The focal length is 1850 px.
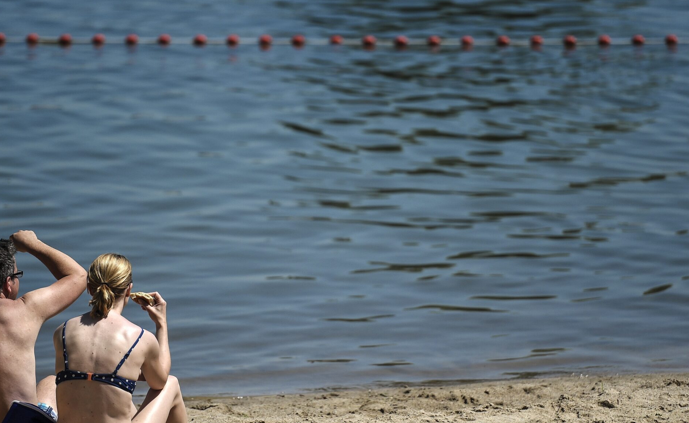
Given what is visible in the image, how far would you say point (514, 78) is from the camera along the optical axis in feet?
112

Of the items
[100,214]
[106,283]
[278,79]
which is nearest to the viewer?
[106,283]

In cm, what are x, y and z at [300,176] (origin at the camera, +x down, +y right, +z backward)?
(-45, -57, -2377)

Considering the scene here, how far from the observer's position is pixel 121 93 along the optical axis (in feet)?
102

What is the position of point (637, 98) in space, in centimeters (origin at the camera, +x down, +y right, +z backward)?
(-191, 493, -3121)

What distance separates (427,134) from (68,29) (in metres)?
17.2

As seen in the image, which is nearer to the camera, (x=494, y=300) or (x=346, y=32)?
(x=494, y=300)

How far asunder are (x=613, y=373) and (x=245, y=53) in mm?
25920

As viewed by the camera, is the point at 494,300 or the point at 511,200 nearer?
the point at 494,300

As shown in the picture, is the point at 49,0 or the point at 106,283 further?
the point at 49,0

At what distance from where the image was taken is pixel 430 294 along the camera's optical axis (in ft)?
56.1

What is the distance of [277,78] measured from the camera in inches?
1345

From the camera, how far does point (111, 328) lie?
8865 millimetres

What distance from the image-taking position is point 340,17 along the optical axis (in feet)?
149

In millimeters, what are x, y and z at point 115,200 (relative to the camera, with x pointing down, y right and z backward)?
(-125, -2651, -21461)

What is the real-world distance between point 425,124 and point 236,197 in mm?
6458

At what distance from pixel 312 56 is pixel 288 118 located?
966cm

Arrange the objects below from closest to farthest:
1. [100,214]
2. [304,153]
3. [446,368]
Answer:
[446,368] < [100,214] < [304,153]

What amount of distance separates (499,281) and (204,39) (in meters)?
23.8

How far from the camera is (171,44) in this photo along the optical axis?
132 ft

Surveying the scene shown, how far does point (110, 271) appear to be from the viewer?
28.9 ft

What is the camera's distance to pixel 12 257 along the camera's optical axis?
30.7 ft

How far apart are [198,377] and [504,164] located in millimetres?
11152
